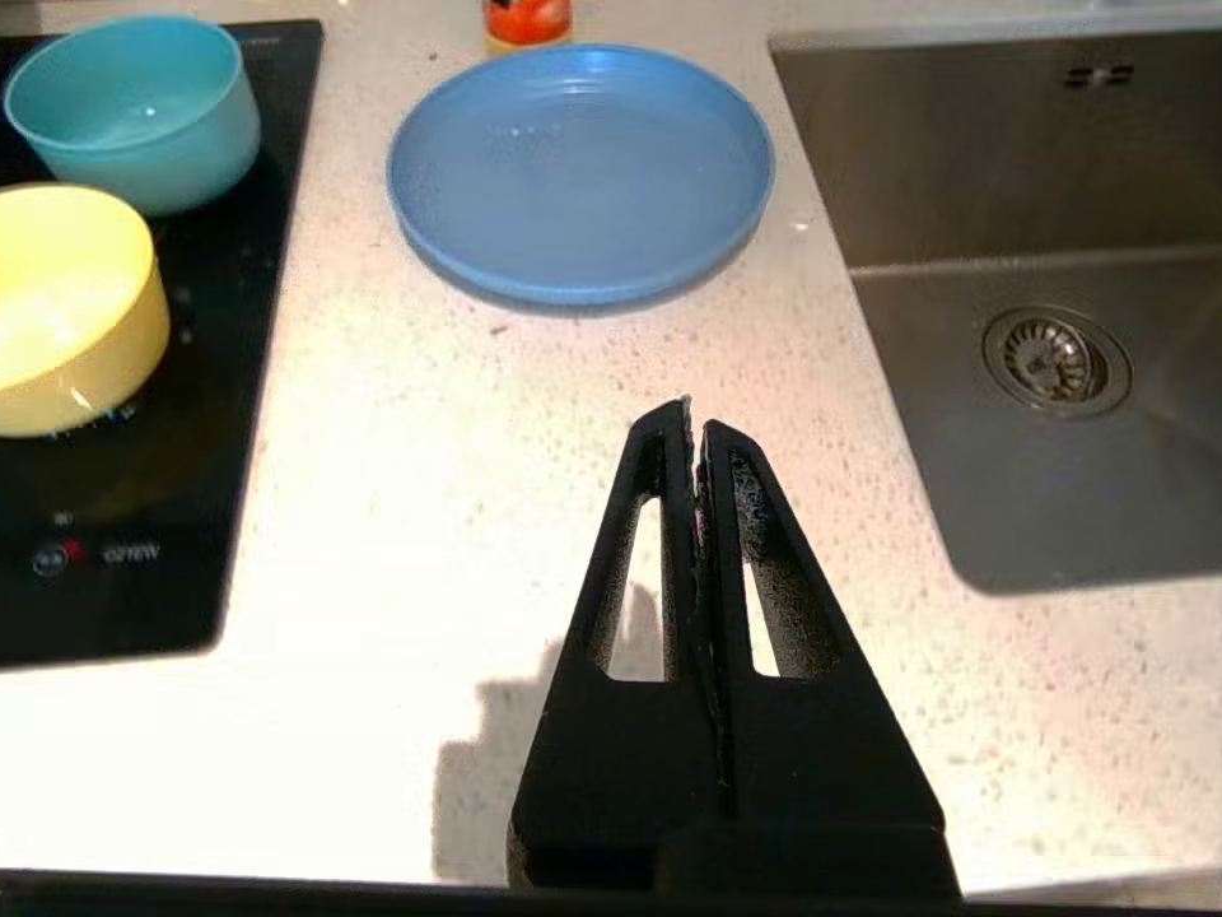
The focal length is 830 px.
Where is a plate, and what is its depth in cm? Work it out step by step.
Location: (578, 173)
Edges: (387, 177), (773, 177)
Span in the image = 773 - 387 = 386 px
Physical span ~ 20.5 cm
Distance = focal length * physical span / span in the image = 830 * 20.5 / 386 = 44.1 cm
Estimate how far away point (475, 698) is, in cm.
30.6
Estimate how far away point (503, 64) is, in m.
0.491
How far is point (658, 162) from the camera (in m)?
0.469
